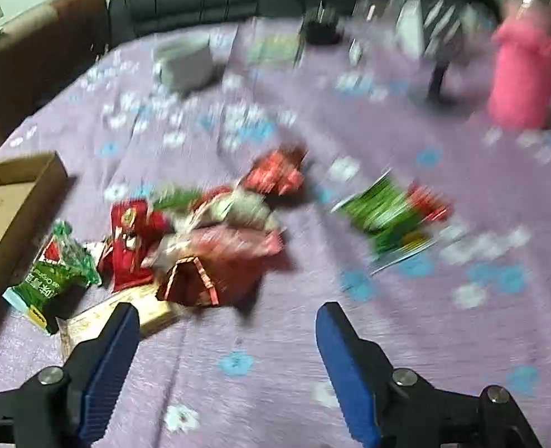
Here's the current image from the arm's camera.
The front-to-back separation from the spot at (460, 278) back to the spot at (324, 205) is 0.058 m.
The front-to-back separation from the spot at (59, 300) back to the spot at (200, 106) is 0.169 m.
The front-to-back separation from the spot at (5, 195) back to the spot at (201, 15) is 0.957 m.
